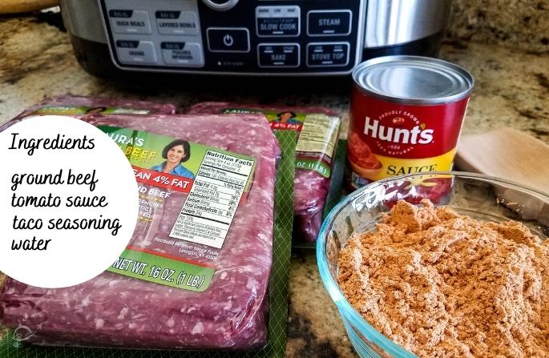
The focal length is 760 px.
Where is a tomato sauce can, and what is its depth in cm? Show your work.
Pixel: (405, 116)
Opposite edges: (349, 185), (450, 63)
Apparent size = sqrt((450 - 349)**2 + (185 - 63)**2) = 158 px
Actual size ~ 8.7 cm
Distance = focal length * actual size / apparent size = 760 * 8.7 / 158 = 41.8 cm
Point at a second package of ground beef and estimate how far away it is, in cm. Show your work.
Pixel: (307, 154)
Opposite edges: (268, 106), (321, 223)
Apparent size = sqrt((321 - 268)**2 + (223 - 106)**2) = 128 px
Actual size ~ 7.7 cm
Distance = focal length * actual size / apparent size = 760 * 7.7 / 128 = 45.7 cm
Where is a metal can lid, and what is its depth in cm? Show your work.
Pixel: (413, 79)
Opposite edges: (353, 74), (473, 84)
Apparent size = sqrt((473 - 353)**2 + (84 - 74)**2) = 120 px
Actual size ~ 6.8 cm
Distance = focal length * actual size / apparent size = 760 * 6.8 / 120 = 43.1 cm
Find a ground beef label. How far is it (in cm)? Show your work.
Pixel: (196, 212)
Opposite edges: (180, 287), (182, 138)
Apparent size = sqrt((182 - 180)**2 + (287 - 138)**2) = 149 px
Actual size ~ 7.7 cm
Distance = focal length * actual size / apparent size = 760 * 7.7 / 149 = 39.3 cm
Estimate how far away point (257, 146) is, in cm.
41.5
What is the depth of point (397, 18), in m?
0.482
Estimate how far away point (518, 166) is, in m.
0.467
